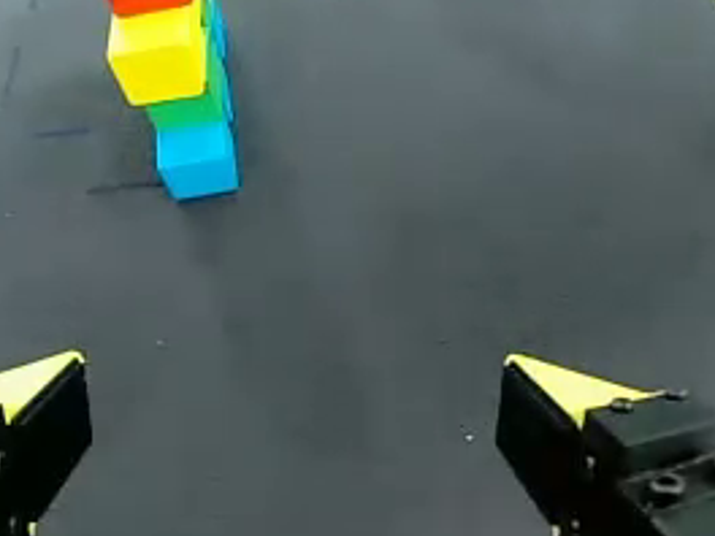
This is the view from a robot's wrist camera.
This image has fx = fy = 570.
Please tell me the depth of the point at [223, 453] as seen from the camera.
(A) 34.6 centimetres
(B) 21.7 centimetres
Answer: B
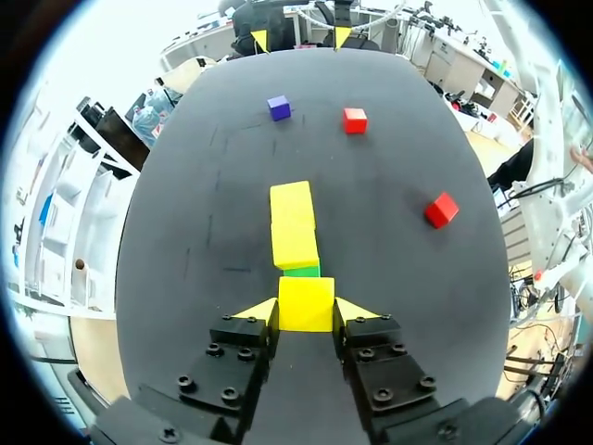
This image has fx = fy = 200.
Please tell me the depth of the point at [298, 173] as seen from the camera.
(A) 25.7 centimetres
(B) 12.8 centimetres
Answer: A
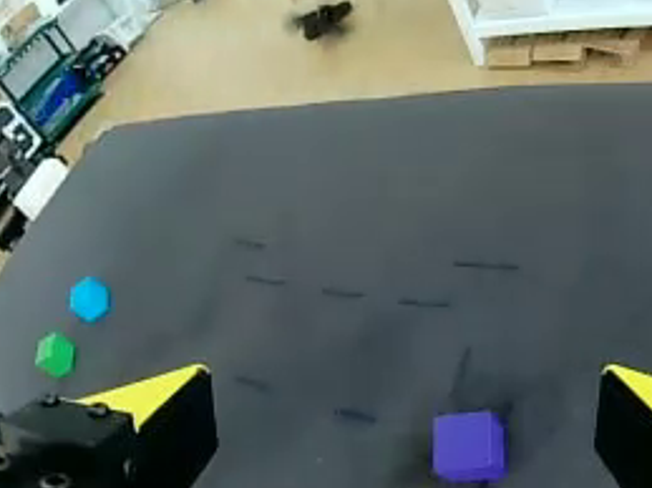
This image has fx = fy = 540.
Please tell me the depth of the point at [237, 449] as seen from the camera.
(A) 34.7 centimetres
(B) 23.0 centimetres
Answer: A
